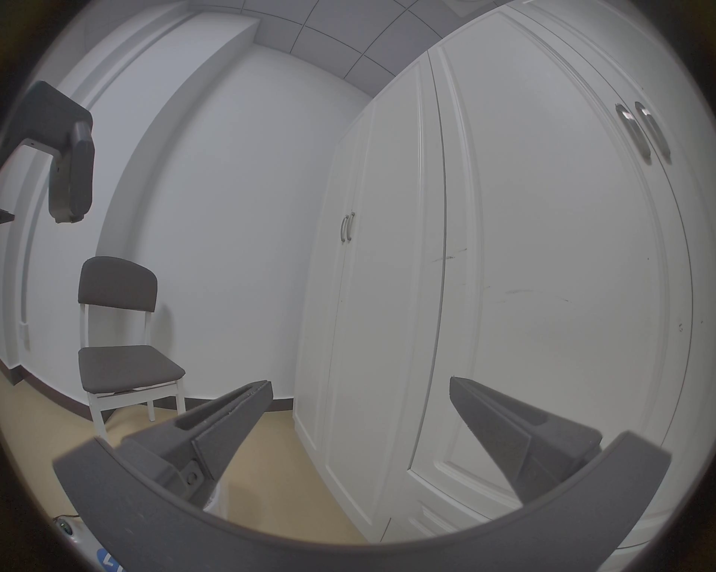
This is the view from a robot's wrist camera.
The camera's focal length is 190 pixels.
camera proximity point column 527, row 290 vs point column 314, row 208: Point column 527, row 290.
distance camera to point column 288, row 135: 111.6 cm.
point column 290, row 271 distance from lens: 115.8 cm.
point column 476, row 371 observed depth: 25.4 cm.
